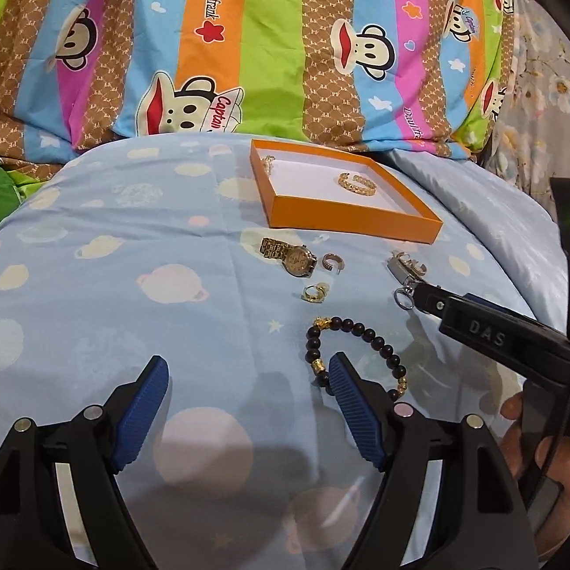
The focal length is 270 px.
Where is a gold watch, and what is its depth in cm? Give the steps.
Position in the image: (298, 260)
Endpoints: (261, 253), (315, 263)
Size in pixels = √((315 - 261)² + (263 - 253)²) = 55 px
Physical size ≈ 4.4 cm
Distance from the camera = focal length × physical size / size in pixels = 270 × 4.4 / 55 = 21.6 cm
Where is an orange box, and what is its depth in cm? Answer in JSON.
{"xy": [313, 202], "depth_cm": 22.5}
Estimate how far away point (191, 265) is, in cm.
19.8
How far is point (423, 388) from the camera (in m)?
0.139
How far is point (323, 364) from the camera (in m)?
0.145
